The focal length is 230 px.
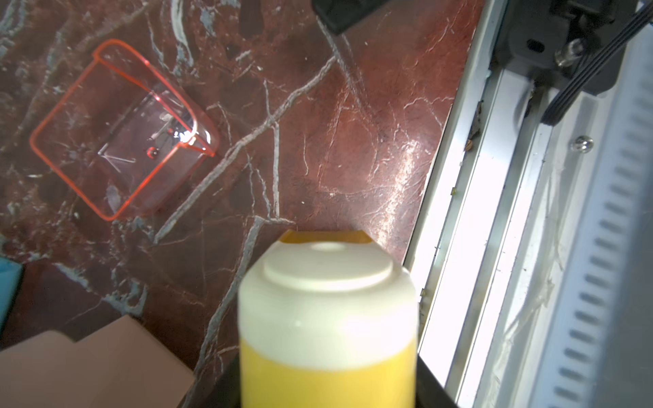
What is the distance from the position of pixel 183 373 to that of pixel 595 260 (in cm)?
24.7

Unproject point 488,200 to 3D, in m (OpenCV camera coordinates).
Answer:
(0.099, -0.001, 0.140)

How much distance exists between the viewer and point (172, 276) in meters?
0.131

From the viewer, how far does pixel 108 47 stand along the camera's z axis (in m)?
0.132

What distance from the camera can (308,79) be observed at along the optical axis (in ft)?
0.451

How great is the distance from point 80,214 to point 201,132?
0.261 ft

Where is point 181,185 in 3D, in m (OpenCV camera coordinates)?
(-0.084, -0.009, 0.132)

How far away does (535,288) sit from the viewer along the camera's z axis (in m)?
0.137

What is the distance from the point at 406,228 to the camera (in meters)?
0.138

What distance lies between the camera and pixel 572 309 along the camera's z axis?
13.9cm

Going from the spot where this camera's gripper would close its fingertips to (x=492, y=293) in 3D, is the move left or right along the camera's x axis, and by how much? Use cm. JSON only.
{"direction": "right", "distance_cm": 10.0}

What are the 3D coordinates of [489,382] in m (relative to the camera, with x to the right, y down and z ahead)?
(0.097, 0.100, 0.135)

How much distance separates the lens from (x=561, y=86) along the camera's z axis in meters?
0.138

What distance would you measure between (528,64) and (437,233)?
10.7 cm

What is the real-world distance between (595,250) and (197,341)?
0.799ft

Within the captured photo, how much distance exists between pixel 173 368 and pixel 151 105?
0.136 m

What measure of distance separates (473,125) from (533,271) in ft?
0.295

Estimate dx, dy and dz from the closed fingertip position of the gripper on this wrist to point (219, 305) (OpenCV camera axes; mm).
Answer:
(-62, 5, 36)

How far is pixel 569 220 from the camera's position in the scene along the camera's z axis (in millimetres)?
139

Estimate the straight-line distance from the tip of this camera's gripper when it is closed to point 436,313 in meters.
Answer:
0.079

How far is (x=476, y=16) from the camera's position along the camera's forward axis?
144mm

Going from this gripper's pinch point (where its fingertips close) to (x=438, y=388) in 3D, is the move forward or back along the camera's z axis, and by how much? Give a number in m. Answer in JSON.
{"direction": "back", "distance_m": 0.035}
